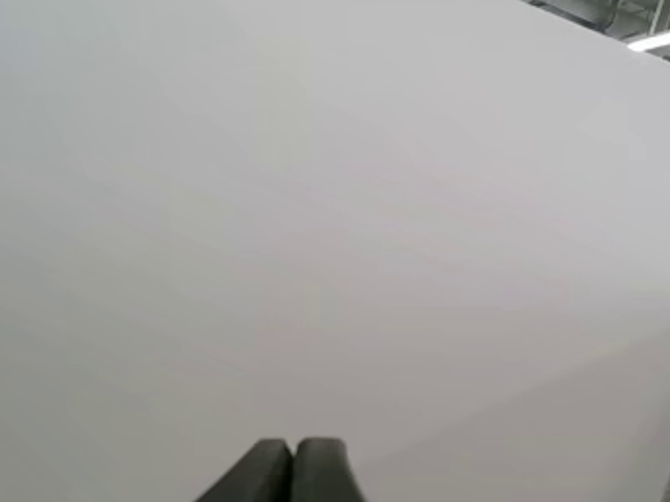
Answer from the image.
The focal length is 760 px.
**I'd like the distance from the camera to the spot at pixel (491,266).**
52 centimetres

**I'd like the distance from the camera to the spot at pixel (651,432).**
56 centimetres

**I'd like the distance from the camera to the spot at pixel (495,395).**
53 centimetres

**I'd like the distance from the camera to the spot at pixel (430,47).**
49 centimetres

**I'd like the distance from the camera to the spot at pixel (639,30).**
459 centimetres

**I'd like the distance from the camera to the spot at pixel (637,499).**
56 centimetres

